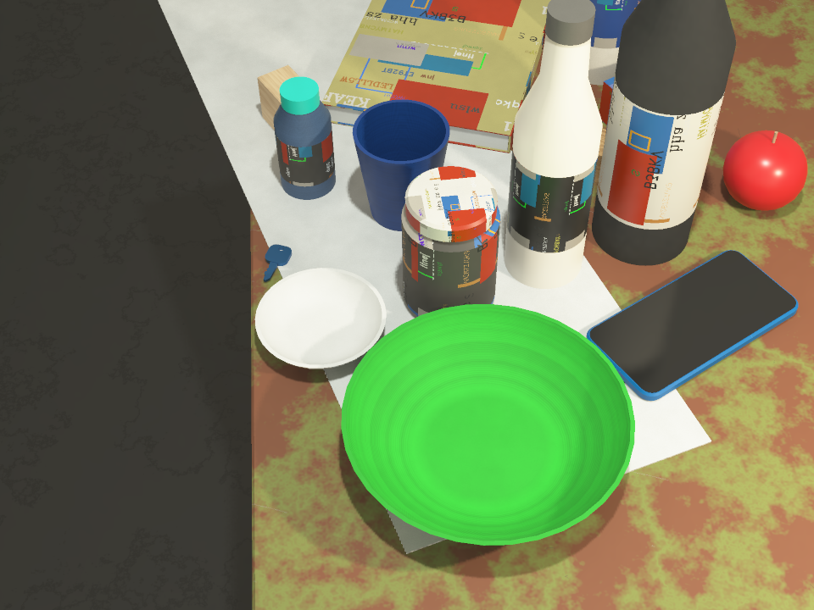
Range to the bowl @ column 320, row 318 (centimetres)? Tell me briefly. 86.2 centimeters or so.
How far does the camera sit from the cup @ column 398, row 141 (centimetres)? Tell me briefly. It's roughly 92.5 centimeters from the lens.
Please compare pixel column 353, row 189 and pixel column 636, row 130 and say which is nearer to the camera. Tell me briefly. Pixel column 636, row 130 is nearer the lens.
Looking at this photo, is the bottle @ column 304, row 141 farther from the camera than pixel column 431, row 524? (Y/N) Y
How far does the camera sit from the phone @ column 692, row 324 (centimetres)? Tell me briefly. Close to 84.9 centimeters.
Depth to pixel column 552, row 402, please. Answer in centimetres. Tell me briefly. The camera is 80.5 centimeters from pixel column 552, row 402.
